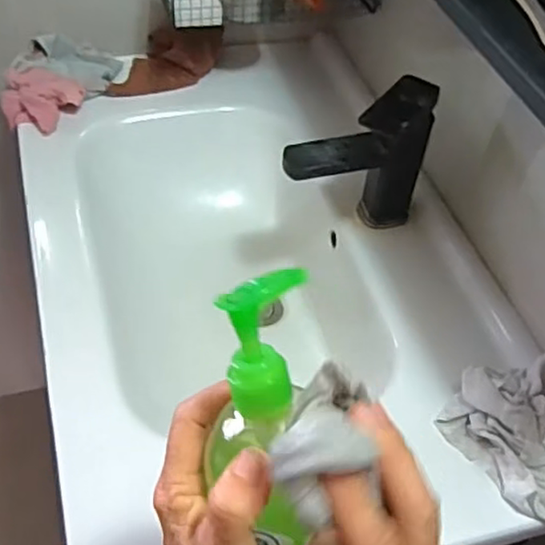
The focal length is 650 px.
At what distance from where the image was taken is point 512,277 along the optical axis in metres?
0.677

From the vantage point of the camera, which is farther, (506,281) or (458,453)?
(506,281)

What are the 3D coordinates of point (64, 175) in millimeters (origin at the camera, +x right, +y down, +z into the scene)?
(-256, -117, 808)

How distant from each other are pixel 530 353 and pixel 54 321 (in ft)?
1.568

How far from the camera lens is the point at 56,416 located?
1.885 ft

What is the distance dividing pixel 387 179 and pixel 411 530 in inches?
20.59

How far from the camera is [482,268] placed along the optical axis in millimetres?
728

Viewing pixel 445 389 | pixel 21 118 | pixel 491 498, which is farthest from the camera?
pixel 21 118

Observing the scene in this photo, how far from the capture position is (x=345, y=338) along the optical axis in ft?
2.534

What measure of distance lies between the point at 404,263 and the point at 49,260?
1.333 ft

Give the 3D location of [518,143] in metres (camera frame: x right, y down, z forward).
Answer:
(0.241, -0.125, 0.656)

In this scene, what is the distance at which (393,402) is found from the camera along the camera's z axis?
2.110ft

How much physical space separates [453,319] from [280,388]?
0.467m

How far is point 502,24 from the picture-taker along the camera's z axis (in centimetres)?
50.2

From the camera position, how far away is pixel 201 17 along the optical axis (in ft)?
2.726

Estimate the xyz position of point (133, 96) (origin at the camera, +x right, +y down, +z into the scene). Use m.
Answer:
(-0.191, -0.238, 0.914)

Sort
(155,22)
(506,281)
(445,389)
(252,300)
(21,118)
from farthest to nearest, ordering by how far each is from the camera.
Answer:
(155,22) → (21,118) → (506,281) → (445,389) → (252,300)

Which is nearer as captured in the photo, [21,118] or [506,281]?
[506,281]

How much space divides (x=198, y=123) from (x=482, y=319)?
1.427 feet

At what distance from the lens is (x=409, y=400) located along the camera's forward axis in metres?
0.629

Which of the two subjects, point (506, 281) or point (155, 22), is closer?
point (506, 281)

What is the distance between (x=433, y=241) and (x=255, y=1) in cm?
36.7

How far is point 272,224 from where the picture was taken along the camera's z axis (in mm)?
916
